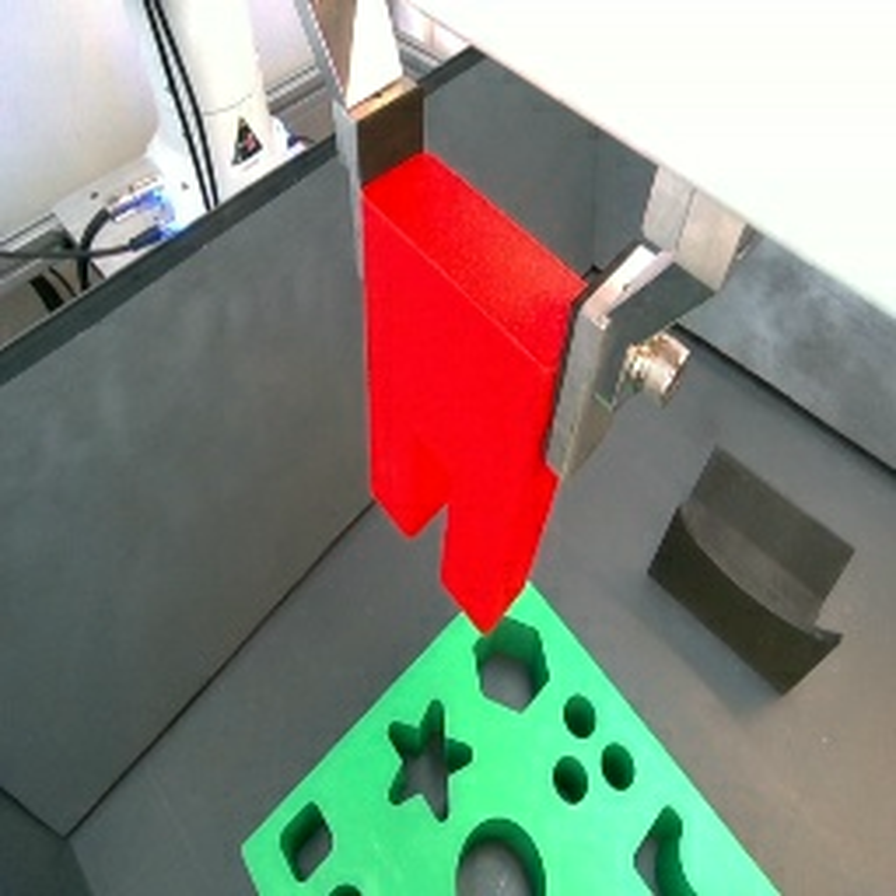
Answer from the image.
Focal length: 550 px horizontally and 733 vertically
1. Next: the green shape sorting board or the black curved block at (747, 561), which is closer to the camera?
the green shape sorting board
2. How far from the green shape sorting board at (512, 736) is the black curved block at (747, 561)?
approximately 9.9 inches
